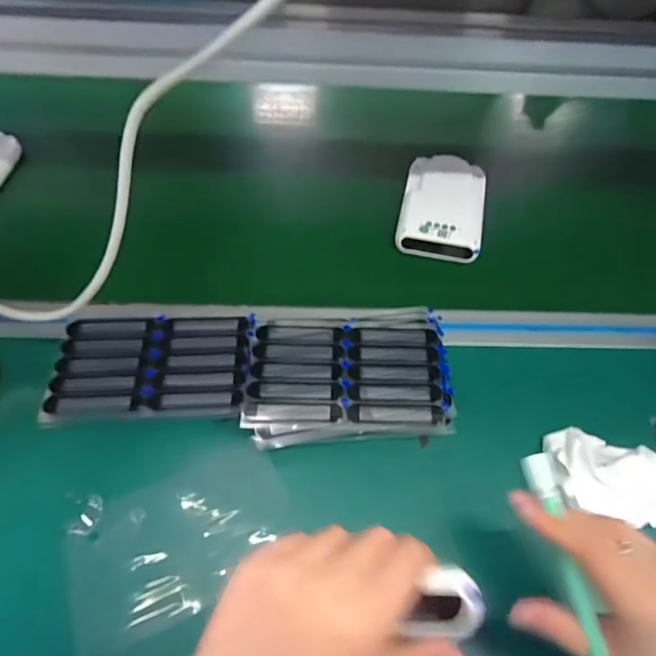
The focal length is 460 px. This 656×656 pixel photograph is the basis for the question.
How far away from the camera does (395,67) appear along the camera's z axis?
0.475m

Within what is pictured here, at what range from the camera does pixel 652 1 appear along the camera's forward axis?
1.614 ft

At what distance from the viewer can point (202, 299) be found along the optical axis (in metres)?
0.787

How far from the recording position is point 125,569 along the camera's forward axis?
373 mm

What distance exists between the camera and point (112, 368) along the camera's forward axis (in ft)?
1.410

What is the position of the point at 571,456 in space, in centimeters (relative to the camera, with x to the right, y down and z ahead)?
(21.0, 11.1, 38.0)

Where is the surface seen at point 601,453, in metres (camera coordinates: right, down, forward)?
(0.241, 0.111, 0.385)

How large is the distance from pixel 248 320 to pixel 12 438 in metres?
0.220

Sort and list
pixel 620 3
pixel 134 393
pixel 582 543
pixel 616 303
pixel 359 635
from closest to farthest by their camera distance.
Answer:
1. pixel 359 635
2. pixel 582 543
3. pixel 134 393
4. pixel 620 3
5. pixel 616 303

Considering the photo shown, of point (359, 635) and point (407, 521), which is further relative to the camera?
point (407, 521)

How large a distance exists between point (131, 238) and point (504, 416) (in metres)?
0.603

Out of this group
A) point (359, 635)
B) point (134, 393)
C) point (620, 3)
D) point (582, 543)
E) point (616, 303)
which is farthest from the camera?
point (616, 303)

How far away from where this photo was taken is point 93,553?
37.0cm

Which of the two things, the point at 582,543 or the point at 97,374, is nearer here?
the point at 582,543

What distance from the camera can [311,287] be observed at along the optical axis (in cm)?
78.8

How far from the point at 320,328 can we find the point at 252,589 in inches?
10.19

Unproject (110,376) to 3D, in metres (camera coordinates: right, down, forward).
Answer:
(-0.191, 0.044, 0.426)

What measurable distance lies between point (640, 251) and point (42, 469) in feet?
2.596

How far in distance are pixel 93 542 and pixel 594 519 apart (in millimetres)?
360

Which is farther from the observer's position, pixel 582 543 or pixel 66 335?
pixel 66 335

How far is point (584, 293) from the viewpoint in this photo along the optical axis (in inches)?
32.41

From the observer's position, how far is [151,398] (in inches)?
16.20

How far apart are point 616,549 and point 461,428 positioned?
0.378m
